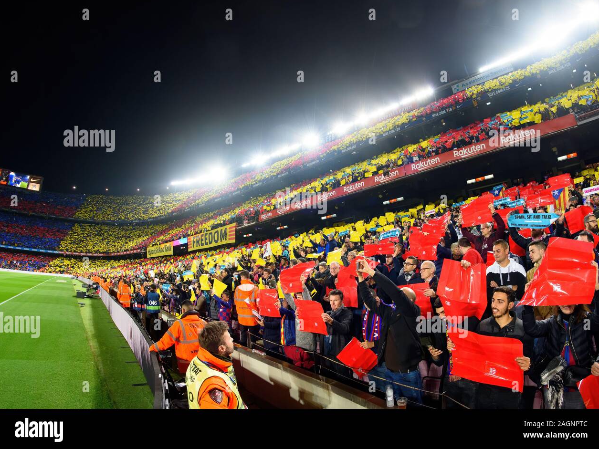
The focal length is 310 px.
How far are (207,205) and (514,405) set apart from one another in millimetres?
42007

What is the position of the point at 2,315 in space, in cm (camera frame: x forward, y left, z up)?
(1072, 1005, -308)

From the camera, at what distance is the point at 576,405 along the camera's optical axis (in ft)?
8.45

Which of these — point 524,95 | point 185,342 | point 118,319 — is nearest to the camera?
point 185,342

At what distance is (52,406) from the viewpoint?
474 centimetres

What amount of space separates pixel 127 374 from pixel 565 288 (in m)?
7.42

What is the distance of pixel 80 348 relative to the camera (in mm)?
8026

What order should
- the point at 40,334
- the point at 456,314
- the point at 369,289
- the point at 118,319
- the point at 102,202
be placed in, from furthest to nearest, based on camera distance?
the point at 102,202
the point at 118,319
the point at 40,334
the point at 369,289
the point at 456,314

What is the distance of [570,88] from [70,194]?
81.0 meters

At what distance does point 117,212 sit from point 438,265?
242 ft

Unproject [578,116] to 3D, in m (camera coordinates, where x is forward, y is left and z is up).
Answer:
(11.04, -9.85, 3.82)

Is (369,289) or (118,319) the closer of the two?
(369,289)

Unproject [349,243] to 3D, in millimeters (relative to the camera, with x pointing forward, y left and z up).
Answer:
(8479, -1353, -514)

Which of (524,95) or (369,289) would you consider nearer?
(369,289)

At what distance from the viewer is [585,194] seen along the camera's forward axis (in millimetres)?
6786

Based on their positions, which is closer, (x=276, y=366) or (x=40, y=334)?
(x=276, y=366)

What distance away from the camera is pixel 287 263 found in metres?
9.16

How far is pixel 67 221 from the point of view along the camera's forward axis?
61.4 metres

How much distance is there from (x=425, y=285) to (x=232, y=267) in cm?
730

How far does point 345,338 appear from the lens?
441 centimetres

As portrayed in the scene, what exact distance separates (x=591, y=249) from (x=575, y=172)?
593 inches

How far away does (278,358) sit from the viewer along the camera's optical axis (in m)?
5.36

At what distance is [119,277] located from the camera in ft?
83.2
